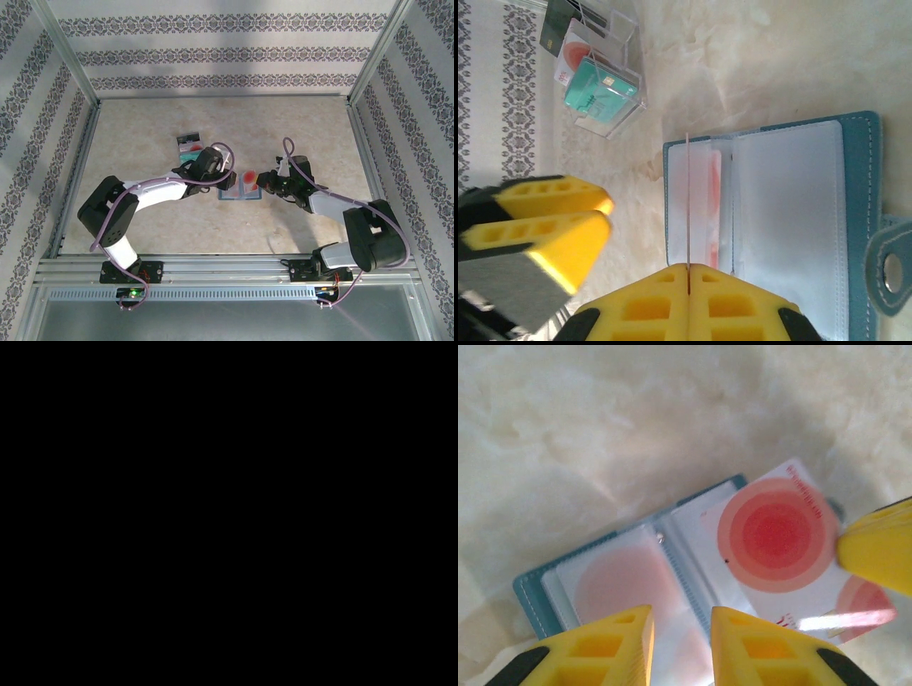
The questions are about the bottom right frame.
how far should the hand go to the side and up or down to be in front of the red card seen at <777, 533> Right by 44 millimetres; up by 8 millimetres.
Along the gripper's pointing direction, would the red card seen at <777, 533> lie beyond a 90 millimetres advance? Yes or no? No.
